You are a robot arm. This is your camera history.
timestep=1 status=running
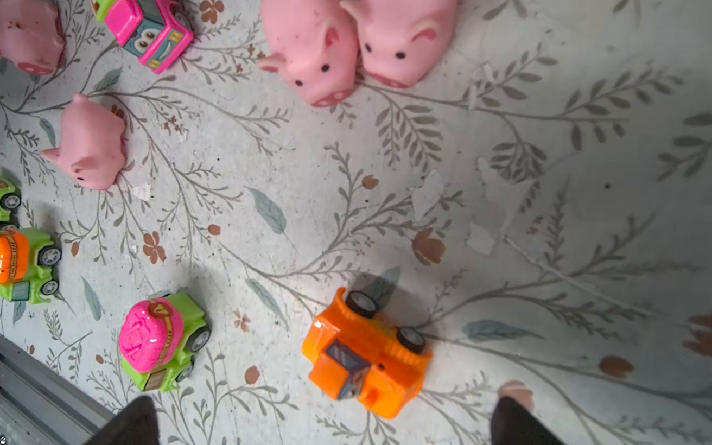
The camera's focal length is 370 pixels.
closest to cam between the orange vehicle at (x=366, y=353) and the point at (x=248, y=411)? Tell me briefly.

I'd say the orange vehicle at (x=366, y=353).

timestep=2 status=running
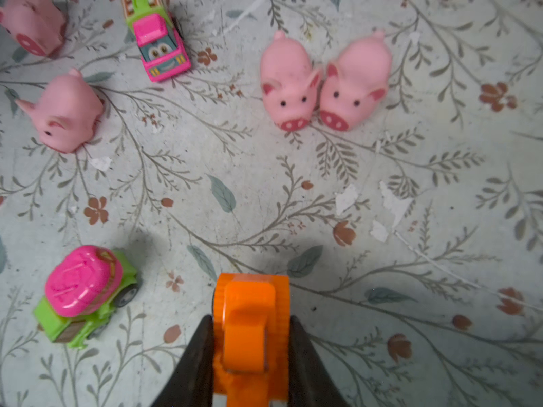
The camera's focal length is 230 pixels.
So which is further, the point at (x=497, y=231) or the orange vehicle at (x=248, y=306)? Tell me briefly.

The farther one is the point at (x=497, y=231).

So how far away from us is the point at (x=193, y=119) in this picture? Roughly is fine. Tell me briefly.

Depth: 15 centimetres.

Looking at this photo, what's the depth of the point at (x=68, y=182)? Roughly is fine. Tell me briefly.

Somewhere near 14 centimetres.

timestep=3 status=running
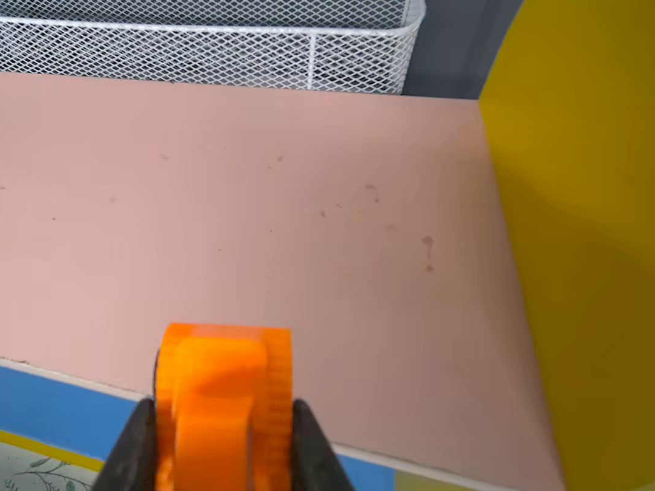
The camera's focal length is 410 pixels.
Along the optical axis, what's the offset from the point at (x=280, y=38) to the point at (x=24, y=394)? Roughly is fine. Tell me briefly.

Roughly 14 centimetres farther from the camera.

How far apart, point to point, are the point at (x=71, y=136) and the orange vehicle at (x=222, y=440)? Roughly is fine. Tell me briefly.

About 25 centimetres, straight-line.

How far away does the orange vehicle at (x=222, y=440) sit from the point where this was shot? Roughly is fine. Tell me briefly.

Maybe 7 centimetres.

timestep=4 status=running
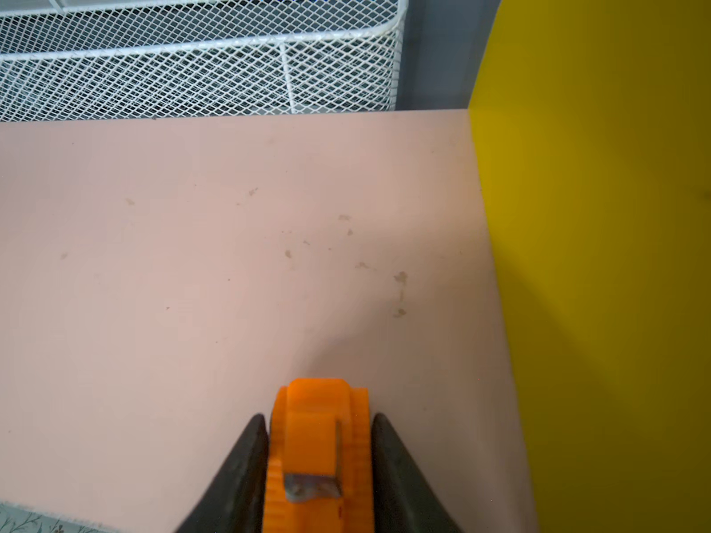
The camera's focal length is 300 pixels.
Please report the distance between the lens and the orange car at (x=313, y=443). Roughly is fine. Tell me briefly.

Somewhere near 7 centimetres.

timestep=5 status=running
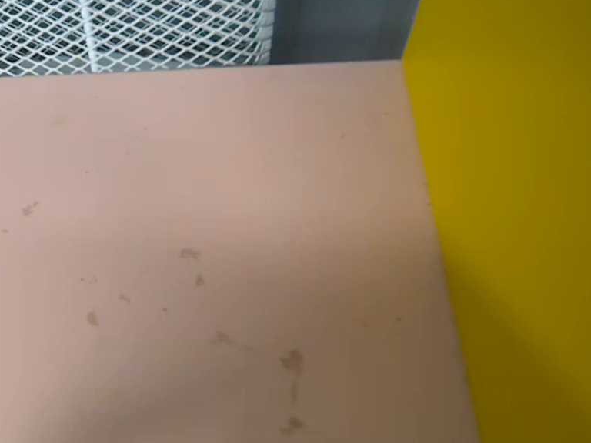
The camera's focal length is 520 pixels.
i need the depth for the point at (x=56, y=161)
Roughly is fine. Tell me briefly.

It's roughly 16 centimetres from the lens.

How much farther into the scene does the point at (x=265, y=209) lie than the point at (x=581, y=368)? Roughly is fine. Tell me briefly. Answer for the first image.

4 centimetres behind.

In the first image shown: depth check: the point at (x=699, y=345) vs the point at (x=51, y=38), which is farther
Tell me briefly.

The point at (x=51, y=38) is the more distant one.

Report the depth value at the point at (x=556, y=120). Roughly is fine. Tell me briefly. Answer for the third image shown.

Depth: 19 centimetres.

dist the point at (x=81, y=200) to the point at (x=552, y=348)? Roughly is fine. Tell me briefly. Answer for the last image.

Around 12 centimetres.

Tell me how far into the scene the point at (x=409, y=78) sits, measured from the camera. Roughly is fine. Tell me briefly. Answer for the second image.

It's about 15 centimetres away.

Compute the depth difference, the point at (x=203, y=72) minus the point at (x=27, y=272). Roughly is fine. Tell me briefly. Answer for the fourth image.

The point at (x=203, y=72) sits 4 centimetres further back.

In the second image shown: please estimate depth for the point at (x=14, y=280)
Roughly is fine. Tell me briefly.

Approximately 13 centimetres.

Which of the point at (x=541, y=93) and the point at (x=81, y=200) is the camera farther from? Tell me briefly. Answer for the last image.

It would be the point at (x=81, y=200).

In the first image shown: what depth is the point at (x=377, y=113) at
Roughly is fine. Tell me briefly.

Approximately 14 centimetres.

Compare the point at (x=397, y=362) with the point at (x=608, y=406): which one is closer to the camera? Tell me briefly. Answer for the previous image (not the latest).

The point at (x=608, y=406), by the look of it.

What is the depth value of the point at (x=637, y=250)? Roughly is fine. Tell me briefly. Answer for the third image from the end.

Maybe 15 centimetres.

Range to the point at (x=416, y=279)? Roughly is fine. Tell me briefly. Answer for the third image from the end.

The camera is 21 centimetres from the point at (x=416, y=279).

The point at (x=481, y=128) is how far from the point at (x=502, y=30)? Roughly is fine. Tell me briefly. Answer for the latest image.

2 centimetres

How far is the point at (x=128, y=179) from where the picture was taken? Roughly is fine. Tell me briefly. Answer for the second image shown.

14 centimetres or so.

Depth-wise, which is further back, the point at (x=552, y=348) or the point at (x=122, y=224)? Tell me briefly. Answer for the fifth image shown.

The point at (x=122, y=224) is farther.

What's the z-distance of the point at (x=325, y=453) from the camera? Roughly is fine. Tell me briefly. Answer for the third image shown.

The point at (x=325, y=453) sits about 8 centimetres away.

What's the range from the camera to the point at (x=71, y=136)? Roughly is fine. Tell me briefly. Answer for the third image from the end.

24 centimetres or so.

